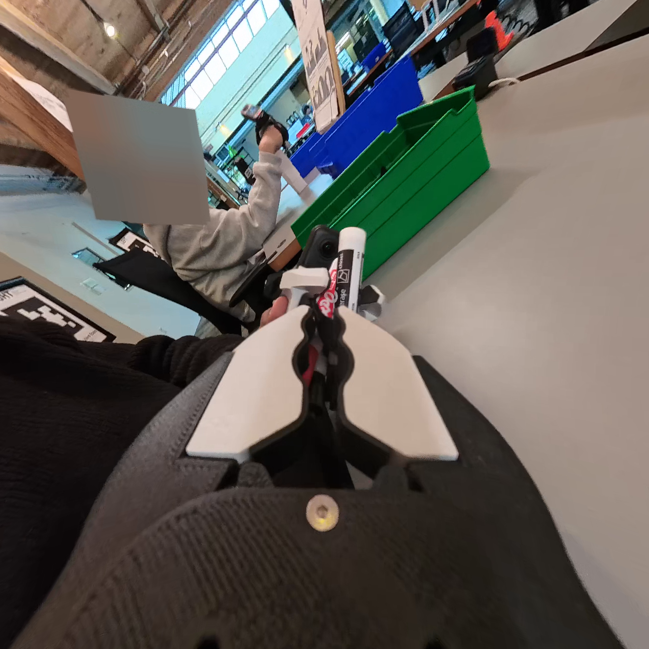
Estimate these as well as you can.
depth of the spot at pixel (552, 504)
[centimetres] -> Maybe 15 centimetres.
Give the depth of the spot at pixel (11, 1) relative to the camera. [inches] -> Approximately 109 inches.
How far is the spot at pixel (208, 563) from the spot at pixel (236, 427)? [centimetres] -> My estimate is 3 centimetres.
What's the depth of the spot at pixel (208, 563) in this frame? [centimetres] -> I'd estimate 4 centimetres.
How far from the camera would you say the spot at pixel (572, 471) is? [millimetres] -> Looks like 149 millimetres.
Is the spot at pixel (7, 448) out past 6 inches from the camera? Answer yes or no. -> Yes.
